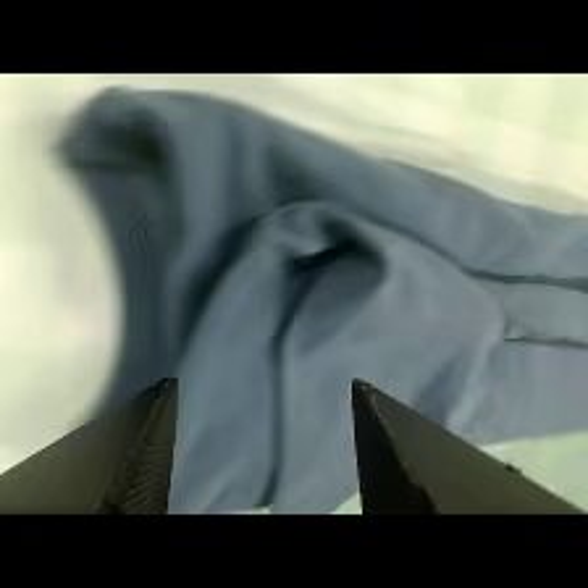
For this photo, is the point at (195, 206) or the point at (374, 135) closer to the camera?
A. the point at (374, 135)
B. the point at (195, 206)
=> B
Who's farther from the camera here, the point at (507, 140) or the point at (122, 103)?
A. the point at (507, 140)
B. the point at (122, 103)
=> A
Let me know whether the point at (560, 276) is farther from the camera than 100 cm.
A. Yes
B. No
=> B
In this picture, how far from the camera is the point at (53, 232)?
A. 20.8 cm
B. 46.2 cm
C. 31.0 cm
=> A
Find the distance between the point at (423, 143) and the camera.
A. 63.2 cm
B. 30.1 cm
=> B
